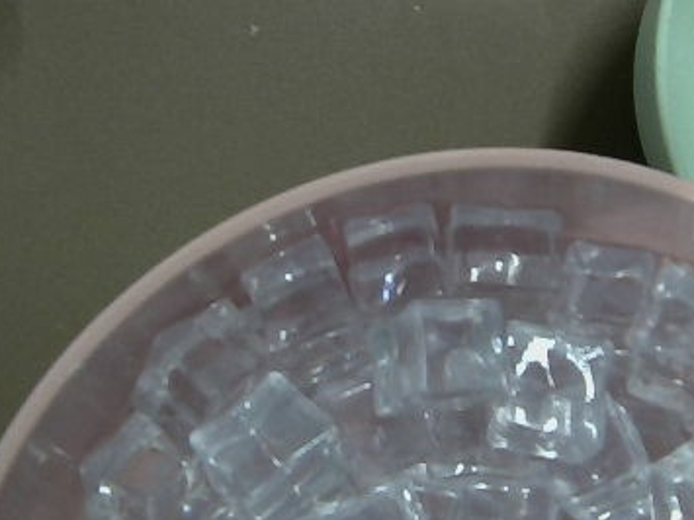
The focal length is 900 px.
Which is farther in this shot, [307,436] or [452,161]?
[307,436]

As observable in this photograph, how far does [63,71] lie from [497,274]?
0.13 metres

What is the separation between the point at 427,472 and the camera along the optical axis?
20.5 cm

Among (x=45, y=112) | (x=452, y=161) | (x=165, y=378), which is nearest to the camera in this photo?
(x=452, y=161)

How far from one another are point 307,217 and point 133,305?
0.115 feet

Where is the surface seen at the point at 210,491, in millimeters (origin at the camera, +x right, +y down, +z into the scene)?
(-30, 50, 199)

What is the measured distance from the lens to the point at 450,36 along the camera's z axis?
254 millimetres

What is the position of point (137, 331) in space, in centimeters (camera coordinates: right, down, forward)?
(-3.8, 1.3, 16.7)

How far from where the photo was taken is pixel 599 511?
0.20 meters

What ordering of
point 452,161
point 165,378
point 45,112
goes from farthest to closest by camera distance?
point 45,112 → point 165,378 → point 452,161

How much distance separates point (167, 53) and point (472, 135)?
0.09 meters

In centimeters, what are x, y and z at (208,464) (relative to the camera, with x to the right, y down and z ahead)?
(-3.0, 4.4, 19.8)

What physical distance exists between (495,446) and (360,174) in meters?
0.08

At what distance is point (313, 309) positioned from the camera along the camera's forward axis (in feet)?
0.64

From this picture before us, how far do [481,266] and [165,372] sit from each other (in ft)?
0.23

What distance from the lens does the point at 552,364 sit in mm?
196

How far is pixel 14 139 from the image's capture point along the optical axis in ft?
0.81

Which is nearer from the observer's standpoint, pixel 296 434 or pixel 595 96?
pixel 296 434

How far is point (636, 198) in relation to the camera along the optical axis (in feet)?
0.55

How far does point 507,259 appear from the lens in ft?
0.64

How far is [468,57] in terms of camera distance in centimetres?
25.5

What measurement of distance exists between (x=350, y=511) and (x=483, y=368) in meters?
0.04
